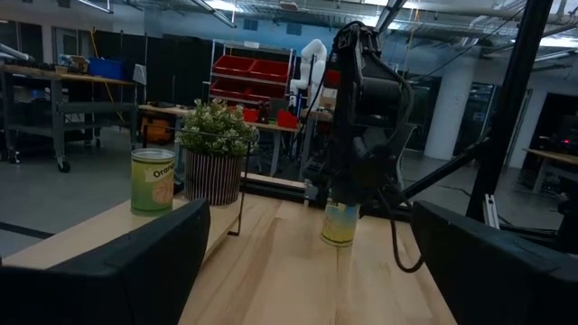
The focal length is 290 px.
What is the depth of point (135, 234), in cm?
7.4
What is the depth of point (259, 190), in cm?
78.4
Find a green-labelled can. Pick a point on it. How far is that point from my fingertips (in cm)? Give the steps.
Where the fingertips would meet: pixel (318, 216), depth: about 11.0 cm
Green-labelled can: pixel (153, 161), depth: about 45.5 cm
Forward = object depth - fingertip depth = 45.5 - 11.0 = 34.5 cm
Right of the fingertips: about -22.4 cm
Down from the fingertips: about -2.5 cm
Total distance = sqrt(forward^2 + right^2 + down^2) = sqrt(34.5^2 + (-22.4)^2 + (-2.5)^2) = 41.2 cm
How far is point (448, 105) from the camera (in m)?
5.35
